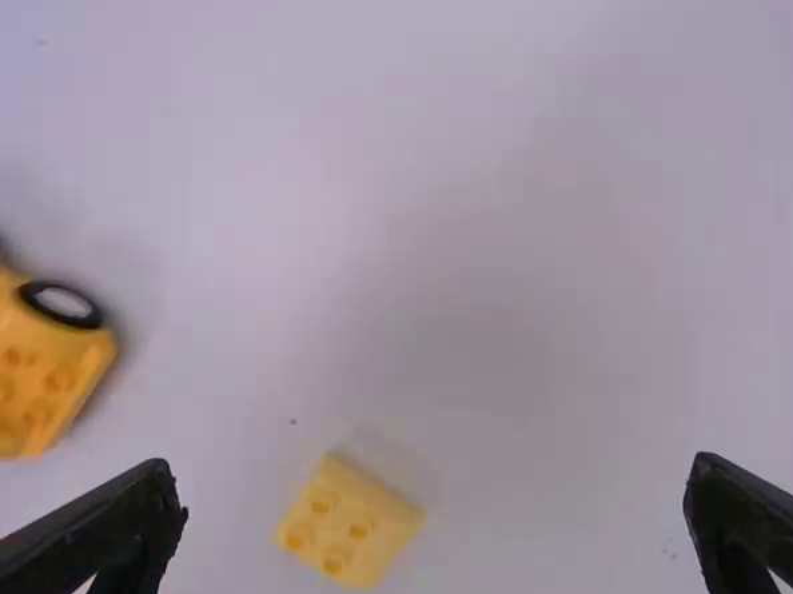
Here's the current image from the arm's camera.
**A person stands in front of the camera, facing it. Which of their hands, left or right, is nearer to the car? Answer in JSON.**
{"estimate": "right"}

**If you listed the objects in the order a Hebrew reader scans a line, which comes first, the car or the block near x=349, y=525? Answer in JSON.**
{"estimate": "the block"}

